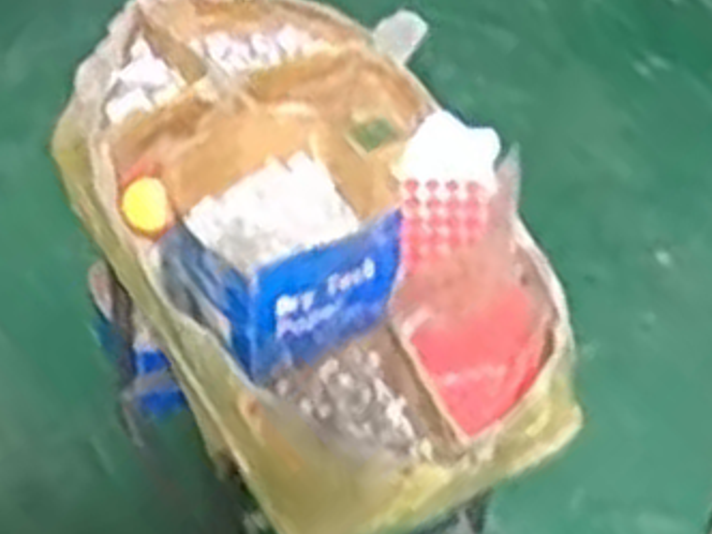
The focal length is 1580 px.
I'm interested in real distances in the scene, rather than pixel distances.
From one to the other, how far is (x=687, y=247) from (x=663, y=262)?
0.120 ft

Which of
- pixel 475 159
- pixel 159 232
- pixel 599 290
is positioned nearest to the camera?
pixel 159 232

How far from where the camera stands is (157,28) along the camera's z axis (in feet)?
4.544

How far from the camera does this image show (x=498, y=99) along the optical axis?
6.408ft

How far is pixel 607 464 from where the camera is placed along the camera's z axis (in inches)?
66.93

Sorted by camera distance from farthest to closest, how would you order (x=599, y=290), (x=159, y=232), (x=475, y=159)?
1. (x=599, y=290)
2. (x=475, y=159)
3. (x=159, y=232)

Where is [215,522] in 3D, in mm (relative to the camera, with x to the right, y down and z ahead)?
(-139, 252, 1550)

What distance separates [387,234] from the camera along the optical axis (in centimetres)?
108.8

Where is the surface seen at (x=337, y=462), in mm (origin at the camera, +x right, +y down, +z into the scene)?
(-13, 136, 1099)

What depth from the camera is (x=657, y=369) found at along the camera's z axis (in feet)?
5.709

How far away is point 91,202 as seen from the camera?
1.259 meters

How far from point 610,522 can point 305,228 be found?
0.607 metres

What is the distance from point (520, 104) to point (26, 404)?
730 millimetres

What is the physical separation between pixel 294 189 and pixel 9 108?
0.891 metres

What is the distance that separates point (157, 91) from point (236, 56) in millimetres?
96

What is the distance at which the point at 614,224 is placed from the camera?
1840mm

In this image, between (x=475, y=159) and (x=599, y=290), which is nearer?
(x=475, y=159)

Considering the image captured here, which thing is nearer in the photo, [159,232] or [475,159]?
[159,232]

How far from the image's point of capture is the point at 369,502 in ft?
3.641

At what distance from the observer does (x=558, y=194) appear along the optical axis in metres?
1.859

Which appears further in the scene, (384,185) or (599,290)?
(599,290)

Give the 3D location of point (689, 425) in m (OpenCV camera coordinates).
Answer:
(0.358, 0.171, 1.706)

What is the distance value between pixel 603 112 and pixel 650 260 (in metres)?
0.219
